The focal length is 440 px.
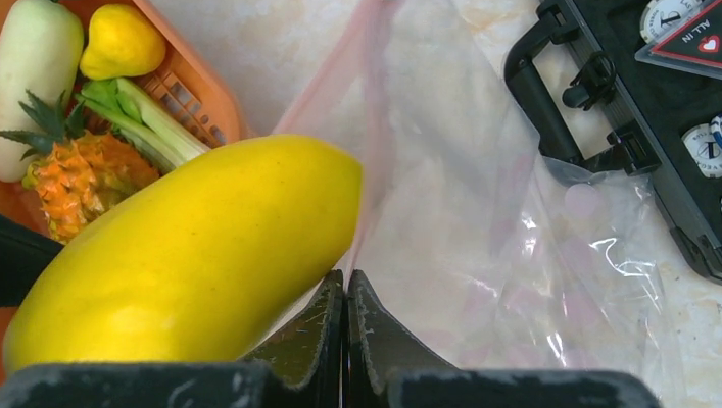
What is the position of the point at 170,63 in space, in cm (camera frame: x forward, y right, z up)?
(47.3, -20.4, 15.0)

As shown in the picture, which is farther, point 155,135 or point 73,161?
point 155,135

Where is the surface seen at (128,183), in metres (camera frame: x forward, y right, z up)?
(0.357, -0.190, 0.017)

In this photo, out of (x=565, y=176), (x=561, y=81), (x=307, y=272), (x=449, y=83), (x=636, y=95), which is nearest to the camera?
(x=307, y=272)

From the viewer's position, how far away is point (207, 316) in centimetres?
11.5

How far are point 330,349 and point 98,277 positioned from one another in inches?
2.57

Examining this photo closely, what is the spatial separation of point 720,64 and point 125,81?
51.6 centimetres

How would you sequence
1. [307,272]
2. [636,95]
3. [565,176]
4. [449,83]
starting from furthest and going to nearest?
[449,83], [565,176], [636,95], [307,272]

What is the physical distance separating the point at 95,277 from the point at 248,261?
0.128 feet

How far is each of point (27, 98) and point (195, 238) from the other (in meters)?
0.421

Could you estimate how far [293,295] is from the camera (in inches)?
5.65

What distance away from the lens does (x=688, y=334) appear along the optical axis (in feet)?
1.007

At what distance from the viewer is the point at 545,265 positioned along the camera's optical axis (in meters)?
0.342

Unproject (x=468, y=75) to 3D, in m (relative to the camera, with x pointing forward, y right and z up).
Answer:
(0.406, 0.098, 0.117)

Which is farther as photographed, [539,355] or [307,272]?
[539,355]

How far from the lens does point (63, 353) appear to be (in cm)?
10.4

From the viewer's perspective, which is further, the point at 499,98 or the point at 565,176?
the point at 499,98

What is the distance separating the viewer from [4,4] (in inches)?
16.81

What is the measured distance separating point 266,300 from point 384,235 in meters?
0.255

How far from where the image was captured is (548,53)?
0.386 meters

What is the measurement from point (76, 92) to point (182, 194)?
43.6 cm

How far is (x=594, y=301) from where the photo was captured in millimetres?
327

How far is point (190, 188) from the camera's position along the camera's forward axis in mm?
131
